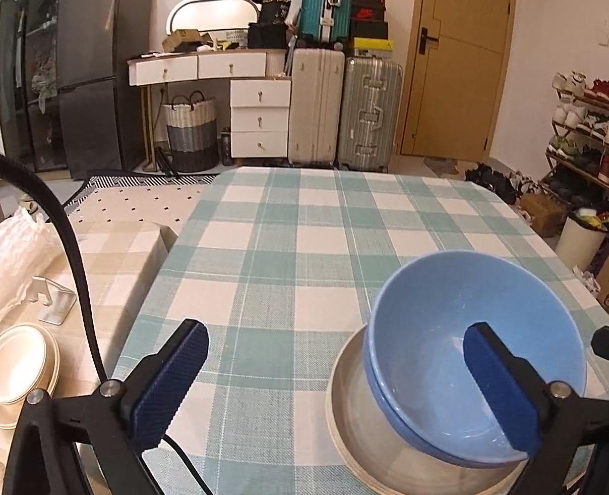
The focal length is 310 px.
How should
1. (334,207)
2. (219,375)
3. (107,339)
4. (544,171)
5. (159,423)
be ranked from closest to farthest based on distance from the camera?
1. (159,423)
2. (219,375)
3. (107,339)
4. (334,207)
5. (544,171)

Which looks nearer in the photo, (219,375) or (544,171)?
(219,375)

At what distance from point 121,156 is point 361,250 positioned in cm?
224.8

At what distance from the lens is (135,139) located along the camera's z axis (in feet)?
7.083

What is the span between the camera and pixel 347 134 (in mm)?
2192

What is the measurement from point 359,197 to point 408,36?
2.361 meters

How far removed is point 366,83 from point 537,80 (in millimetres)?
1745

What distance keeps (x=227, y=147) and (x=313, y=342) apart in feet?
7.548

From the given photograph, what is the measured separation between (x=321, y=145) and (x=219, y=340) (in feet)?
6.811

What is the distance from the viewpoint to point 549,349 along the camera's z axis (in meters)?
0.210

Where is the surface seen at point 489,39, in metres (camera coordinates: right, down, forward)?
(1.778, -2.043, 2.119)

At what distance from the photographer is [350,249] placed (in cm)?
56.7

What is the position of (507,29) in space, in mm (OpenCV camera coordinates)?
(2013, -2210, 2023)

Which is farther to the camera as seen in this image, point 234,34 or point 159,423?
point 234,34

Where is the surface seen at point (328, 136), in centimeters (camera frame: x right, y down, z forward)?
(17.0, -82.9, 220.6)

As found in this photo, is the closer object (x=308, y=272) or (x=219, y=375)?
(x=219, y=375)

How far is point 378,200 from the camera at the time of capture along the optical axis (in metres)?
0.751

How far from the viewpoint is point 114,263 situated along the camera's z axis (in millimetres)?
653

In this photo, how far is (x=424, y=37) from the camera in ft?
7.098

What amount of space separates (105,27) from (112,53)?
0.226m

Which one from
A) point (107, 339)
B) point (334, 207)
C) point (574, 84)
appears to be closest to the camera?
point (107, 339)

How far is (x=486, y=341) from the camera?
8.8cm

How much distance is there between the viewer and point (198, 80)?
211.4 centimetres
